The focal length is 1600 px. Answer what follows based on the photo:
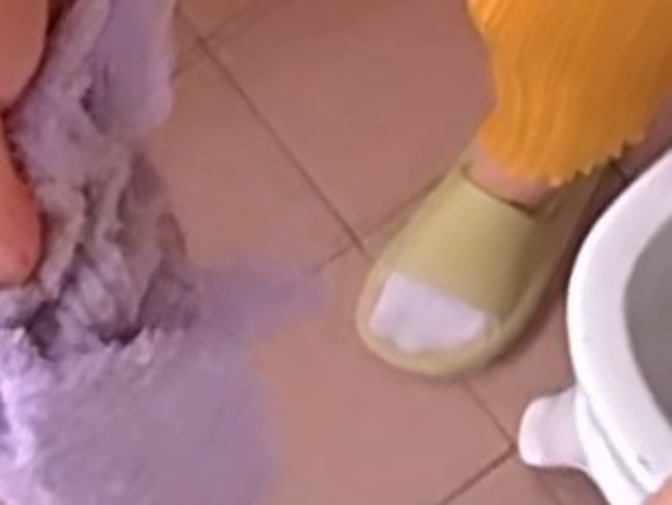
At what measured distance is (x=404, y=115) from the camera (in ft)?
4.166

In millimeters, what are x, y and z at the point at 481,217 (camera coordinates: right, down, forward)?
(106, -26, 1165)

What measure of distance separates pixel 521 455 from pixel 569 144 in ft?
0.974

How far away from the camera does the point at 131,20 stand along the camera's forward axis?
1.230ft

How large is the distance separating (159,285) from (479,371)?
81.2cm

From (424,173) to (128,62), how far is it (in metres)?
0.876

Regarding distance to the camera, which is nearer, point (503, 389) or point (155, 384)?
point (155, 384)

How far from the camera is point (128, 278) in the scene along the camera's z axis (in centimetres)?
38.9

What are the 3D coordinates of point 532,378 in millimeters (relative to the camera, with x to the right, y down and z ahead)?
(145, 93, 1188)

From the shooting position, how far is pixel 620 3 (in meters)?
0.753

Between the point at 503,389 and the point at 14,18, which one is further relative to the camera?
the point at 503,389

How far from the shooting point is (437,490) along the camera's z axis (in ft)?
3.834

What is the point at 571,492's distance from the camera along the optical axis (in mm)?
1151

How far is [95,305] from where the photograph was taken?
1.262 ft

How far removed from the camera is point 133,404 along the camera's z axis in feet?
1.256

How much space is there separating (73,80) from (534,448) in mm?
815

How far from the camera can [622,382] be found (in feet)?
2.491

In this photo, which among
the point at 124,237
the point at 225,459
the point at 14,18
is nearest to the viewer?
the point at 14,18

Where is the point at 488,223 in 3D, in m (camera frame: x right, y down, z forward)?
(0.111, -0.021, 1.166)

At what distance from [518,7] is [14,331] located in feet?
1.479

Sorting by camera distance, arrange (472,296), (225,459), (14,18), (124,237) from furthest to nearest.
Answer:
(472,296) → (225,459) → (124,237) → (14,18)

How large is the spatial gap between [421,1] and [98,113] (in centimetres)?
95.2

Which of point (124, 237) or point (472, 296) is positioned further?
point (472, 296)
